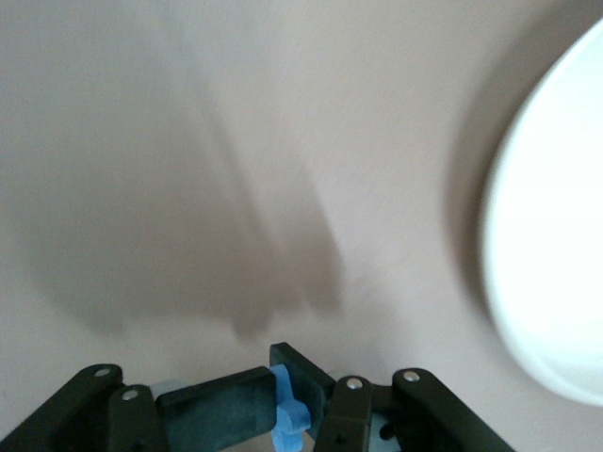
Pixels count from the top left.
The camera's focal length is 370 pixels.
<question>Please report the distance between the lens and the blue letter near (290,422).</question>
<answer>I'd estimate 91 mm.</answer>
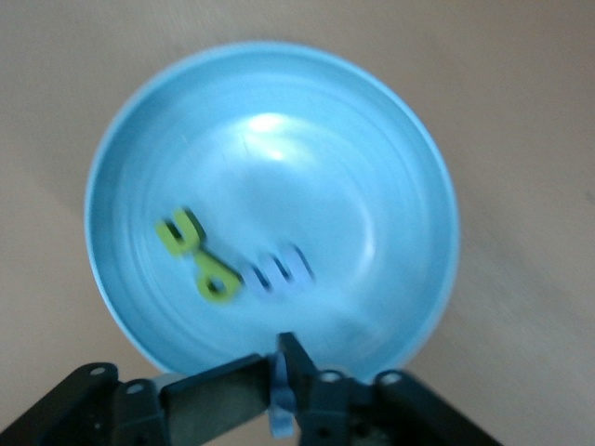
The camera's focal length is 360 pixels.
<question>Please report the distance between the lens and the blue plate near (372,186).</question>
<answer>I'd estimate 200 mm.</answer>
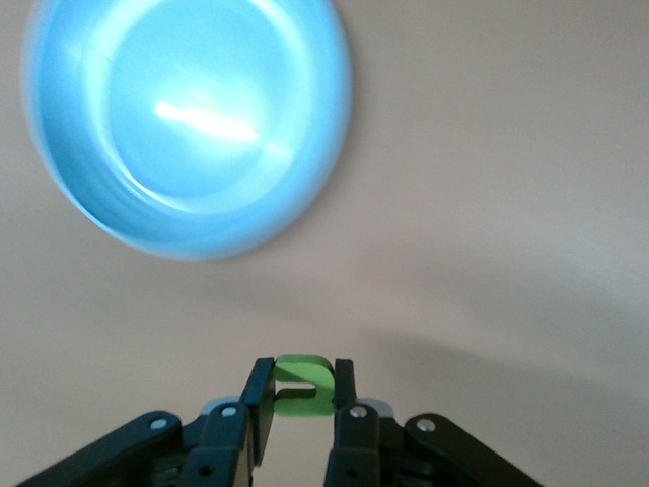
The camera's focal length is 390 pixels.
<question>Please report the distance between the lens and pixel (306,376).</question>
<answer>I'd estimate 151 mm.</answer>
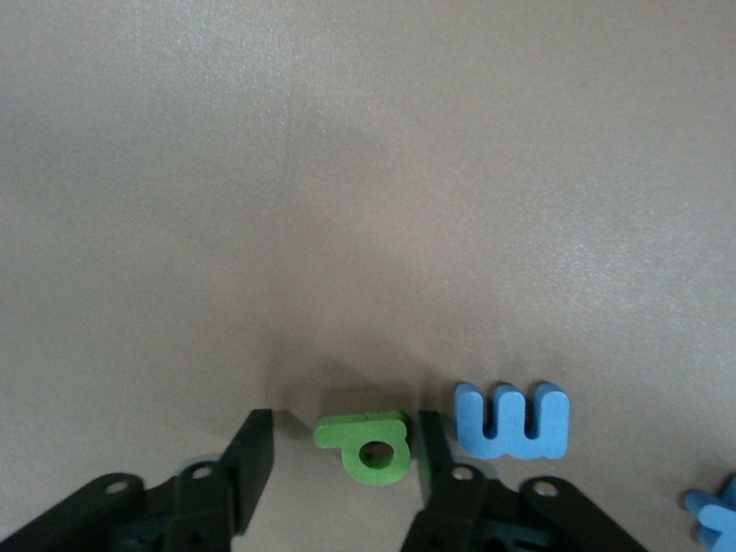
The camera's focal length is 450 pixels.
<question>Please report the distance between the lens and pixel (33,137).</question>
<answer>I'd estimate 147 mm.</answer>
